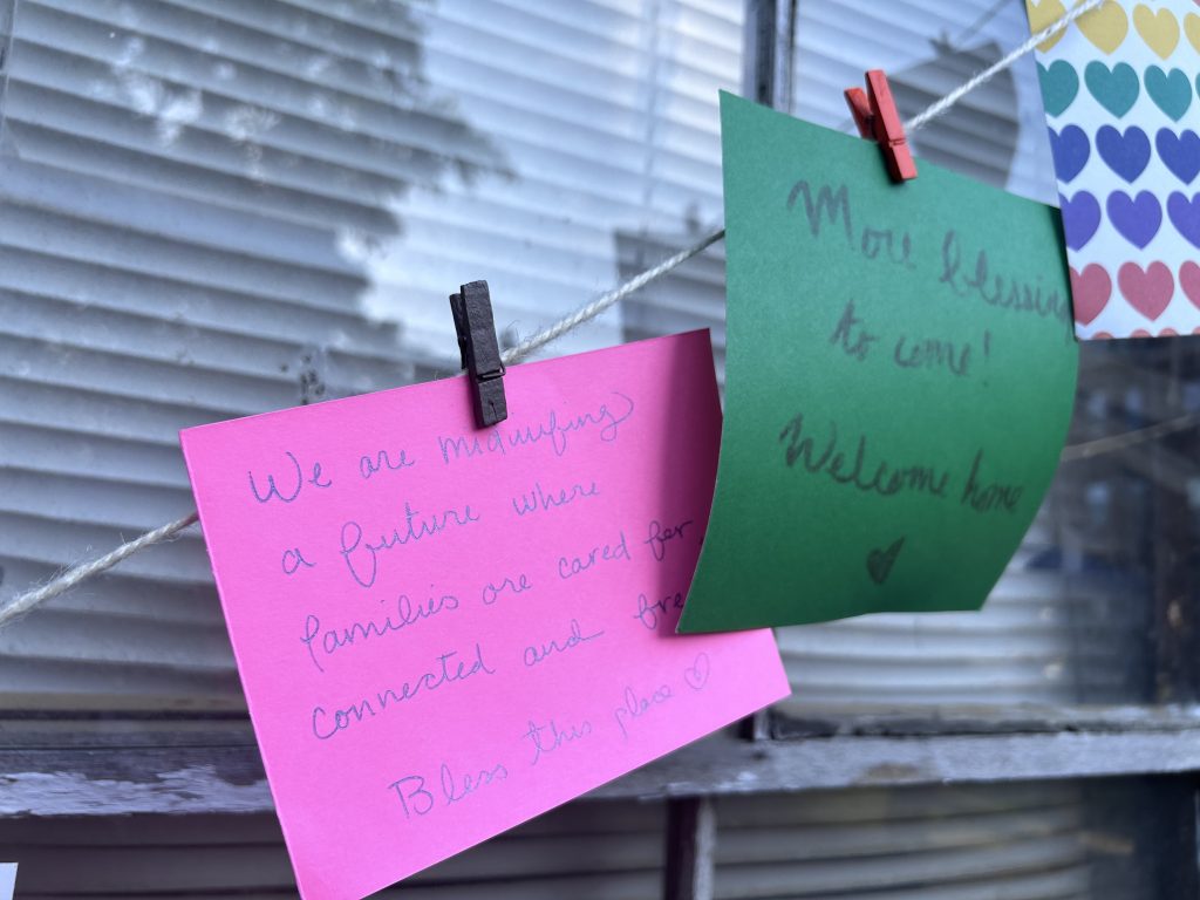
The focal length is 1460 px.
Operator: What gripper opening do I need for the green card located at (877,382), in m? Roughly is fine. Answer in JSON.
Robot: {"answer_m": 0.09}
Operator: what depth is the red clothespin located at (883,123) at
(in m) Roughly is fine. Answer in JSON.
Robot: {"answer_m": 0.40}
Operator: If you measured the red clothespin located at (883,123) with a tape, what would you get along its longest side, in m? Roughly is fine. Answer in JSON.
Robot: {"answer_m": 0.03}
